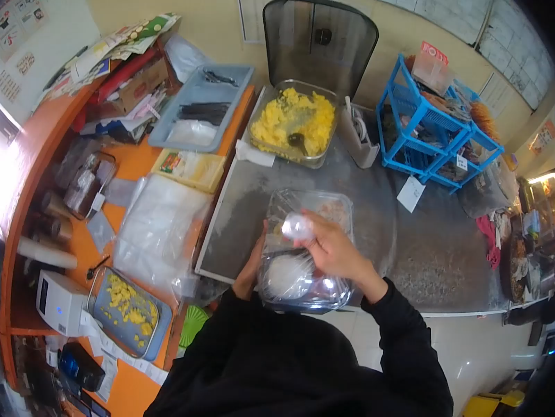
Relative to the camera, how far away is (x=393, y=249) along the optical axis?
597 mm

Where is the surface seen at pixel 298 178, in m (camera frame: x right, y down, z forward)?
(0.069, -0.096, 0.680)

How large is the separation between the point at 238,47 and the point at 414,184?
0.900 m

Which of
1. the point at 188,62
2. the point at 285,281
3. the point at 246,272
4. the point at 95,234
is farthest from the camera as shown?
the point at 188,62

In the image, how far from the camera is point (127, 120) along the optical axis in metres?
0.589

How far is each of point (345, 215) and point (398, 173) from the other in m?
0.448

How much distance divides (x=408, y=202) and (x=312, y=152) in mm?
384

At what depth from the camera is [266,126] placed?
0.690 metres

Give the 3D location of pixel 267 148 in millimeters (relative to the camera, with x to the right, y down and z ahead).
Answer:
(-30, -196, 683)

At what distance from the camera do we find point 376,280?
0.992 feet

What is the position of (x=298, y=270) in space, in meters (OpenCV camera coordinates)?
(0.038, 0.109, 0.368)

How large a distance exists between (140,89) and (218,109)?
32.6 cm

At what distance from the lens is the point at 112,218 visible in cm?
60.7

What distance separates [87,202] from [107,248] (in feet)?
0.643

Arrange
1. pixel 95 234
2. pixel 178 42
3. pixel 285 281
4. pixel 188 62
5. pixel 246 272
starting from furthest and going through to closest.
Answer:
pixel 188 62
pixel 178 42
pixel 95 234
pixel 246 272
pixel 285 281

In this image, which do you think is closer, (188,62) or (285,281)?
(285,281)

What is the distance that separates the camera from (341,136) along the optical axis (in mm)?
721

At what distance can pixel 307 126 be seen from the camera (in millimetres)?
730

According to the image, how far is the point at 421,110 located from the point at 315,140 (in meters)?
0.369

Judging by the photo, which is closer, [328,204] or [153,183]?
[328,204]

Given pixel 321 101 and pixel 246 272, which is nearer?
pixel 246 272

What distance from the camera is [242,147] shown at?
69.3 cm

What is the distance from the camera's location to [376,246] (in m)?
0.601
